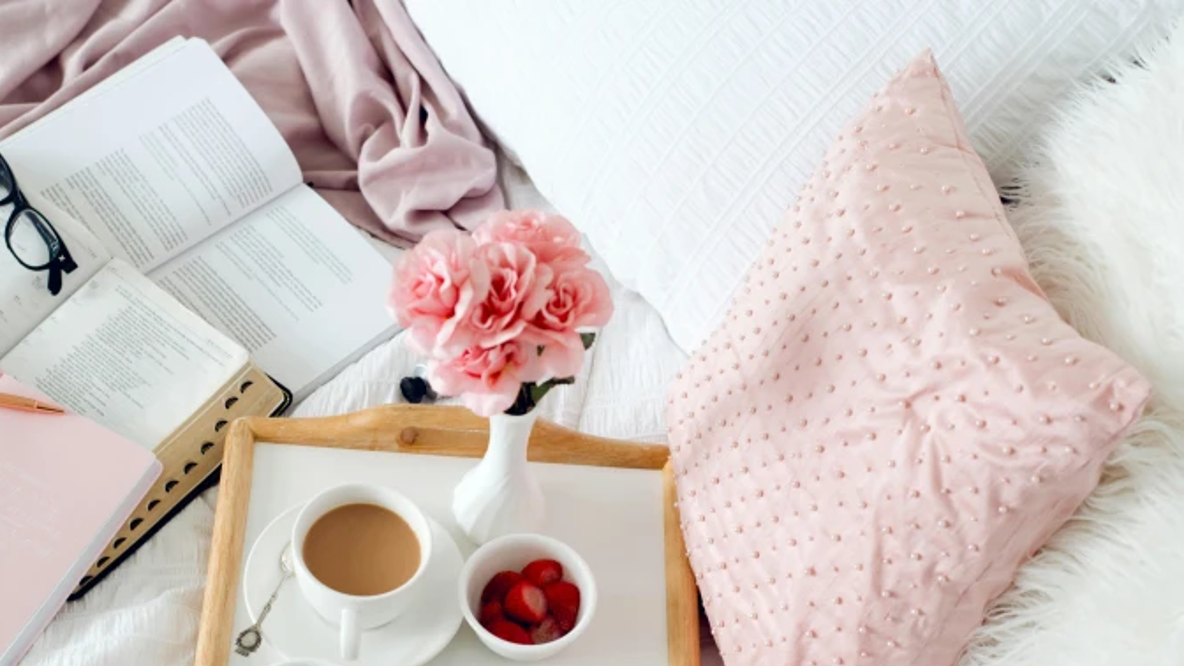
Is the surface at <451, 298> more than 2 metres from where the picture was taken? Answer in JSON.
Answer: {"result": false}
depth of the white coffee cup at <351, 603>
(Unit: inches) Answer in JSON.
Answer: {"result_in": 40.6}
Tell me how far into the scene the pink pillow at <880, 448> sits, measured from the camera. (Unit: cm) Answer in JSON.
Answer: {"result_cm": 98.4}
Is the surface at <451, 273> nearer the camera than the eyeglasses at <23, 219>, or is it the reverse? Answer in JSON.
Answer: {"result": "surface at <451, 273>"}
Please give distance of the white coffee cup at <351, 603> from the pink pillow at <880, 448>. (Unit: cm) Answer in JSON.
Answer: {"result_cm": 34.8}
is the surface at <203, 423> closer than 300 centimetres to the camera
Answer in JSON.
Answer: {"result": true}
